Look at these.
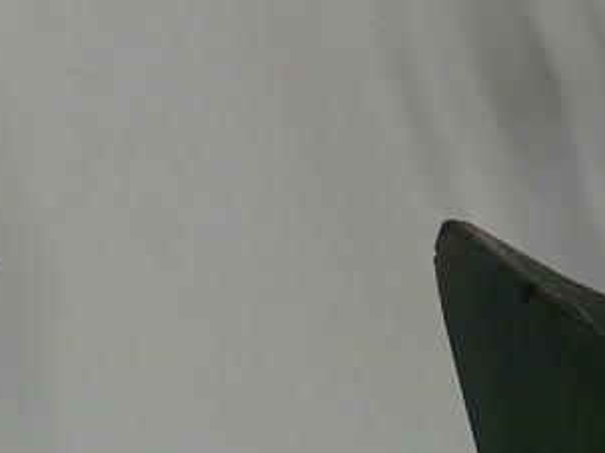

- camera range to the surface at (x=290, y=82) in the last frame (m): 0.390
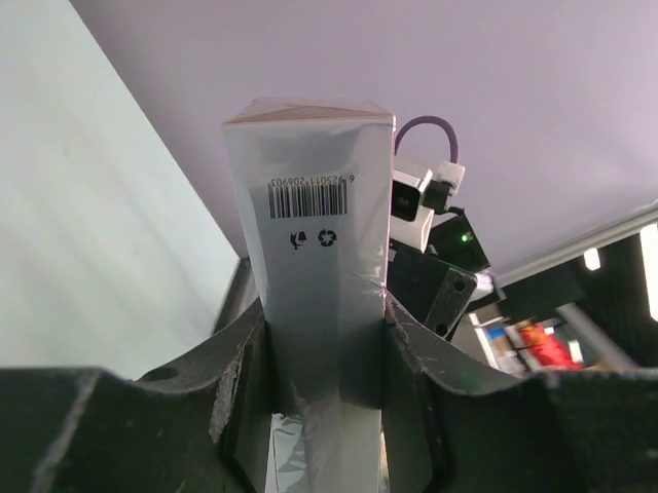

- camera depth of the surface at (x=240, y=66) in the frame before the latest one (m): 0.372
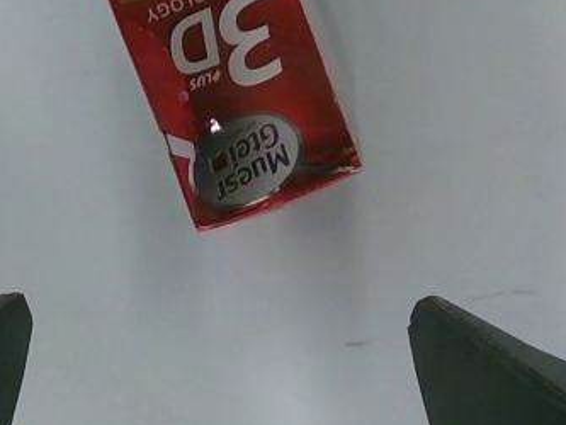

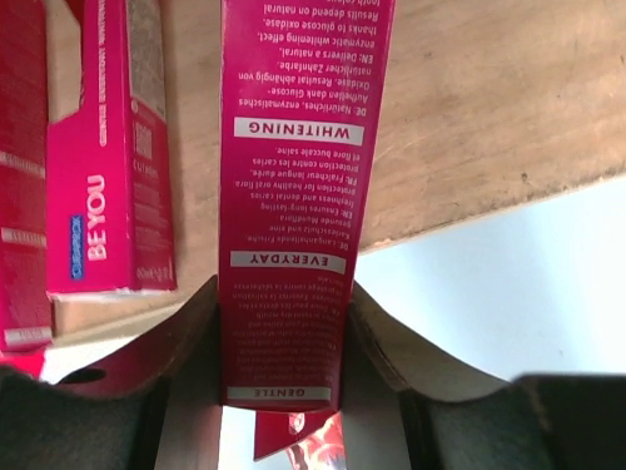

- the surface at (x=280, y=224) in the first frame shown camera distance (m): 0.371
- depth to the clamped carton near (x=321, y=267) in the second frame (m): 0.101
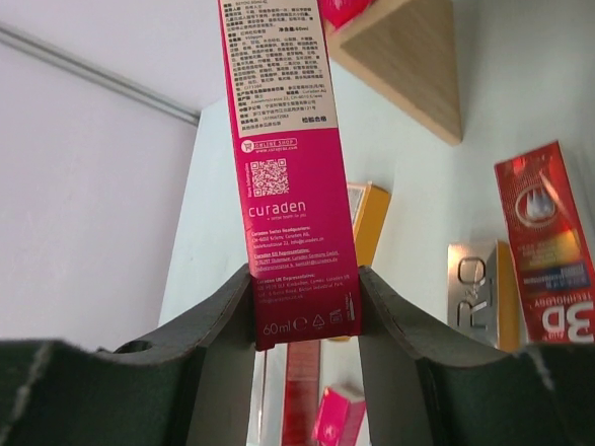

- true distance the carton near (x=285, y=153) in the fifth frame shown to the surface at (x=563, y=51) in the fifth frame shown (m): 0.375
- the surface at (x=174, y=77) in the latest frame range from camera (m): 0.868
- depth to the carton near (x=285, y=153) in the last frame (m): 0.132
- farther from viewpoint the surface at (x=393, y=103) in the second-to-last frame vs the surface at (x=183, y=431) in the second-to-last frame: surface at (x=393, y=103) in the second-to-last frame
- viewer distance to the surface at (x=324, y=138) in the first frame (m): 0.398
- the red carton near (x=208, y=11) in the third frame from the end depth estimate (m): 0.205
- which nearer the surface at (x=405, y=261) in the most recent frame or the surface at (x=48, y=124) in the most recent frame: surface at (x=405, y=261) in the most recent frame
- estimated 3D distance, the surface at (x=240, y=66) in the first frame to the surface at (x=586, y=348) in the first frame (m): 0.298
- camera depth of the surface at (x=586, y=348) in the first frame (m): 0.096
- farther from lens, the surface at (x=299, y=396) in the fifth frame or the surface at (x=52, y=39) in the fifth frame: surface at (x=52, y=39) in the fifth frame
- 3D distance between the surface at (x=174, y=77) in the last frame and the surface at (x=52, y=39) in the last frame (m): 0.234
